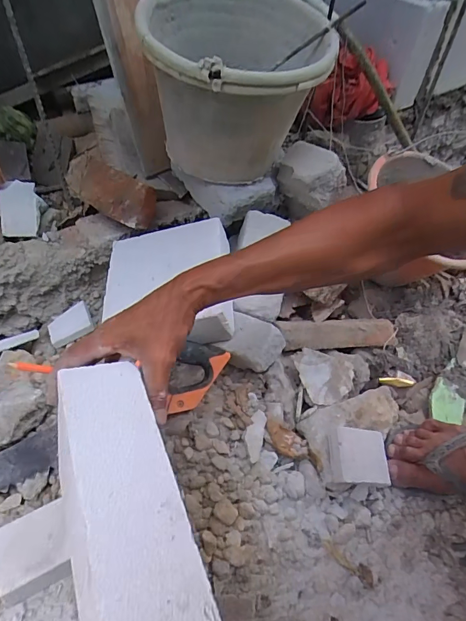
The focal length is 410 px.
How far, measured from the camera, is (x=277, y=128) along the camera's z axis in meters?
0.647

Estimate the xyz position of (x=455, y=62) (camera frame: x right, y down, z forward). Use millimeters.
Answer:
(490, -545, 929)

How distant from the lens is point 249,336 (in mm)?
655

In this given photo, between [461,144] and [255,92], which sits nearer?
[255,92]

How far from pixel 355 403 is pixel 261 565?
260mm

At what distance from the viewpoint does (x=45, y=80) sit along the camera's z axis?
84.1 centimetres

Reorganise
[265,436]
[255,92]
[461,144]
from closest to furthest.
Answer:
[255,92] → [265,436] → [461,144]

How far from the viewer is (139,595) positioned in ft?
0.862

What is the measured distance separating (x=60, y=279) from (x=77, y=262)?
0.043 meters

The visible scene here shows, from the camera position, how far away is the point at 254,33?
736 mm

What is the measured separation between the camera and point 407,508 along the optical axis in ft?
1.842

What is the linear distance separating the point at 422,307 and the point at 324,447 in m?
0.375

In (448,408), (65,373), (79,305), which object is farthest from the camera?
(79,305)

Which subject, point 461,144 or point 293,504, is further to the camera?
point 461,144

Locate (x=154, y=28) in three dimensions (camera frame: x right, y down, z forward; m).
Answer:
(-0.117, -0.417, 0.609)

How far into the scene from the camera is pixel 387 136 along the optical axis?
978mm

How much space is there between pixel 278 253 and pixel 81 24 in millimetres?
821

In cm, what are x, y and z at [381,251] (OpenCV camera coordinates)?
(15.2, -6.0, 42.6)

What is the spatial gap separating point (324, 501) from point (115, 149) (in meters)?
0.725

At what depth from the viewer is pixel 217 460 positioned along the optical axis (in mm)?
555

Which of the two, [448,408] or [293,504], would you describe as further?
[448,408]

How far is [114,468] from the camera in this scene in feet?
1.052

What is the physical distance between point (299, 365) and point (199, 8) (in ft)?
1.953
